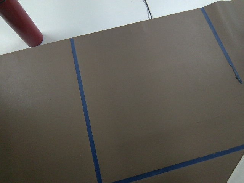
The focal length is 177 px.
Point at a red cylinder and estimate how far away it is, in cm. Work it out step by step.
Pixel: (19, 19)
Endpoints: (11, 28), (28, 16)
Apparent size = sqrt((28 - 11)^2 + (28 - 16)^2) = 21 px
Physical size: about 6.1 cm
Depth = focal length * physical size / apparent size = 177 * 6.1 / 21 = 51.4 cm
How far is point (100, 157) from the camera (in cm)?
40.7
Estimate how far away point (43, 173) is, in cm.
39.9
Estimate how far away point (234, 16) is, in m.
0.52
